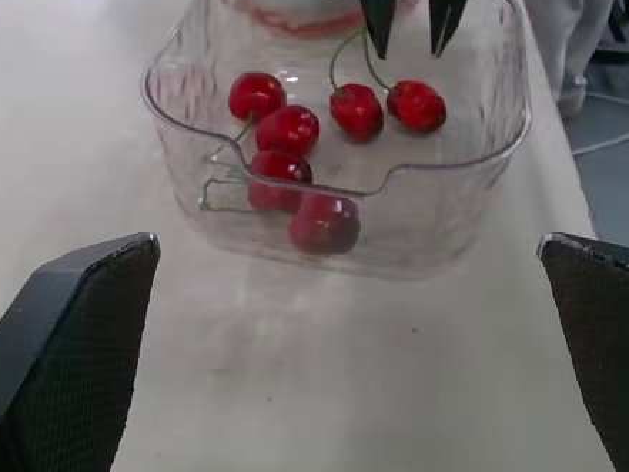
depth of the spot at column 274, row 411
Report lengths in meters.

about 0.207 m

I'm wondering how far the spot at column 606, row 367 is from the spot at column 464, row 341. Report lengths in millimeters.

about 148 mm

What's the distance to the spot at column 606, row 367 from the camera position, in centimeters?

about 8.4 cm

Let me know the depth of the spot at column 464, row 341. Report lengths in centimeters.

about 22.9 cm

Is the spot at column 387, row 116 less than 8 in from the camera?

no

